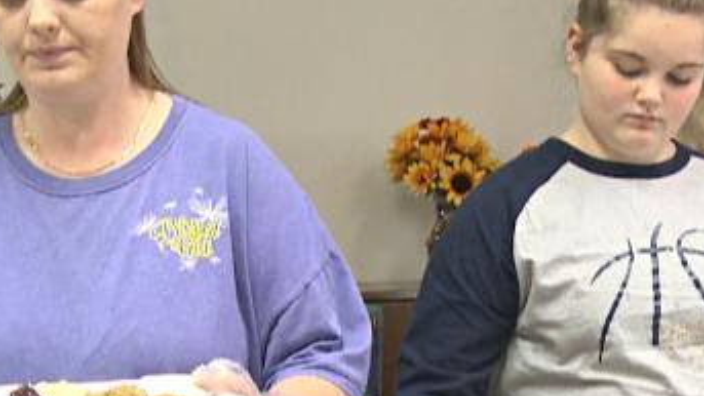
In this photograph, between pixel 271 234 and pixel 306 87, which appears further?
pixel 306 87

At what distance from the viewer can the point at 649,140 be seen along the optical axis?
1651 mm

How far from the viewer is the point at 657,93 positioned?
1.62m

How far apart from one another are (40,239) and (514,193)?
604 millimetres

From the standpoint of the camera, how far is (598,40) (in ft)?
5.47

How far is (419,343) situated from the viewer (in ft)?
5.42

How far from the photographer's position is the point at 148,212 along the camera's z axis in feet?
4.77

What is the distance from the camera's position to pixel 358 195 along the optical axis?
3829mm

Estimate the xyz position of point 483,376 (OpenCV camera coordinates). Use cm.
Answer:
(17, 23, 165)

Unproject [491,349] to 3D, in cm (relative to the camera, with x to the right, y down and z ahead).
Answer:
(18, 20, 166)

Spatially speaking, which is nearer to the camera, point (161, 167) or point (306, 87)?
point (161, 167)

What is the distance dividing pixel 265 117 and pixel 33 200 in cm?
237

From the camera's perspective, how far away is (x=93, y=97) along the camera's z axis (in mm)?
1466

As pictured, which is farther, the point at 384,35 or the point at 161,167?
the point at 384,35

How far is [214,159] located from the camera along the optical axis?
58.7 inches

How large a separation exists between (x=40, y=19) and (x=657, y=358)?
840 mm

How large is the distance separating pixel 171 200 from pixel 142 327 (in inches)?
5.9

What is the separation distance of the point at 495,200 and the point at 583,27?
0.85 feet

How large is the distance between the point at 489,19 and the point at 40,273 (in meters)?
2.63

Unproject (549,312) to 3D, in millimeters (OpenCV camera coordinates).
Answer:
(252, 147, 1629)

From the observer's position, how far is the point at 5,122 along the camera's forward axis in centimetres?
155
